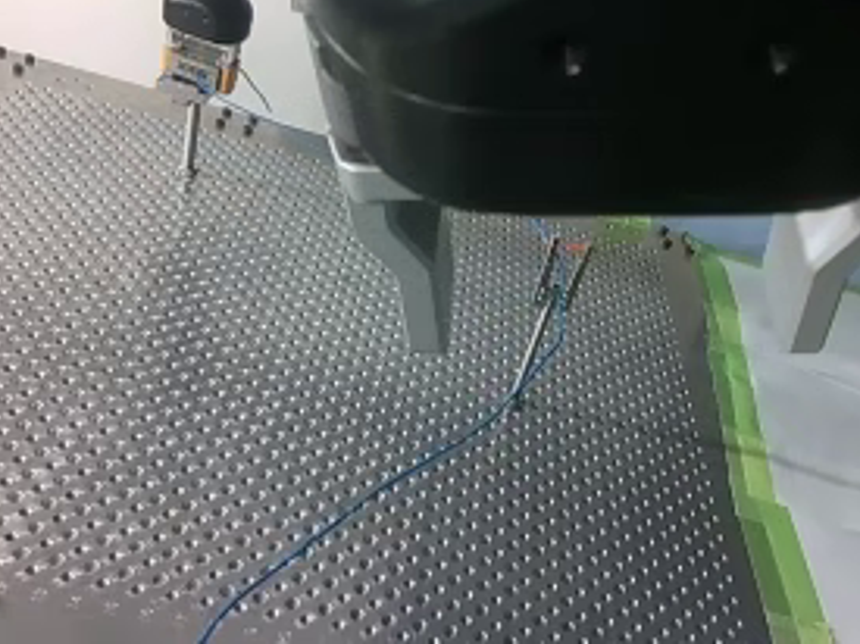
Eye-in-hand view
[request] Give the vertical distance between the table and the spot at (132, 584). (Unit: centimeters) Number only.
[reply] 0.0
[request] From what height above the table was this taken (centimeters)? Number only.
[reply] 50.6
